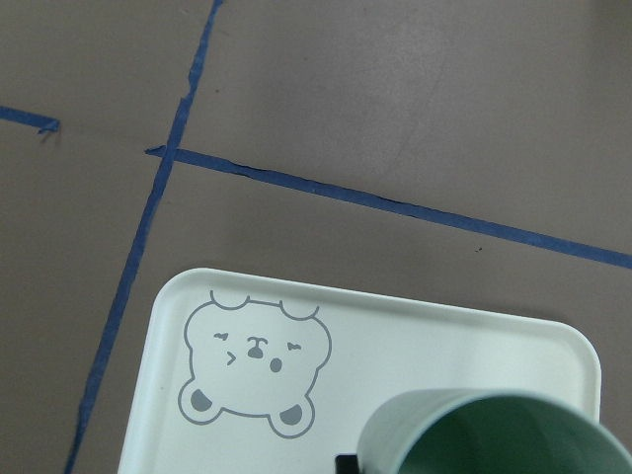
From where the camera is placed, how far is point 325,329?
32.2 centimetres

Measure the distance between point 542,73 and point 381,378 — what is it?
26.9cm

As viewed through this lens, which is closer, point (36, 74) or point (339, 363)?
point (339, 363)

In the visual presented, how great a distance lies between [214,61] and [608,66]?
0.315 m

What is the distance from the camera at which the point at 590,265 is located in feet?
1.102

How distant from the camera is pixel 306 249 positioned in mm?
333

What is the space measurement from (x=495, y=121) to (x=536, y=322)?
0.505 ft

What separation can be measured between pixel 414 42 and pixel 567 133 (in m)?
0.139

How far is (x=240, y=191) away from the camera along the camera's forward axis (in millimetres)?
340

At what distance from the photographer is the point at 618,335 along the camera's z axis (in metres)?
0.327

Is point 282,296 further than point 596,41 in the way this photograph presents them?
No

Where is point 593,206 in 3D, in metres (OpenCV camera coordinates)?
(0.209, -0.022, 0.344)

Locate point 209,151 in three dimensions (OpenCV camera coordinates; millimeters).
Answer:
(-81, -63, 345)

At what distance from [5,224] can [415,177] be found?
30.4 centimetres

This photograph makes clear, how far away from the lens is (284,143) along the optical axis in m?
0.347

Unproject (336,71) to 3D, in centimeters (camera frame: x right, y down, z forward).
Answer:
(1.5, -12.9, 35.9)

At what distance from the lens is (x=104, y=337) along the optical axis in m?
0.319

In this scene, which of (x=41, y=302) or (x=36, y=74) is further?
(x=36, y=74)

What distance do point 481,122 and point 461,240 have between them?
0.095 metres

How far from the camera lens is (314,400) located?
0.313 m

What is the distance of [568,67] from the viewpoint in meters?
0.364
